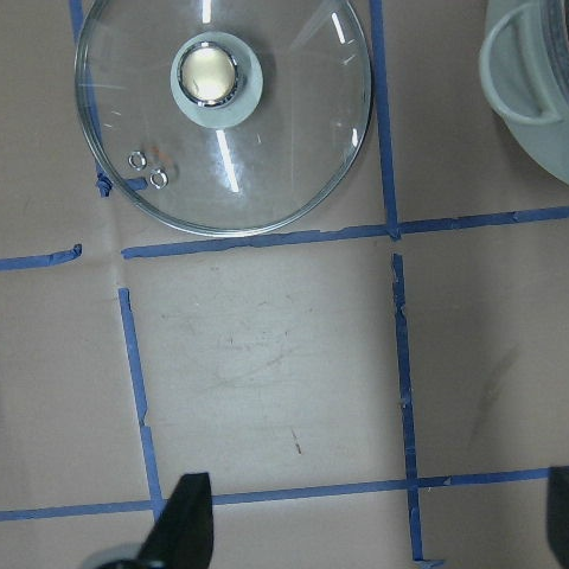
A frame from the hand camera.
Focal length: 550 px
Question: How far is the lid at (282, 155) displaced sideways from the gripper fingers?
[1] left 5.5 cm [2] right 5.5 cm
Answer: [1] left 5.5 cm

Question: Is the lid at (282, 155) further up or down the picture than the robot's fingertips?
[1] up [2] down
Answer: [1] up

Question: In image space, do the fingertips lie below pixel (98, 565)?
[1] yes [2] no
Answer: [2] no

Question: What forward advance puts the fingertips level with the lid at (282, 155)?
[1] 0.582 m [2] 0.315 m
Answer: [2] 0.315 m

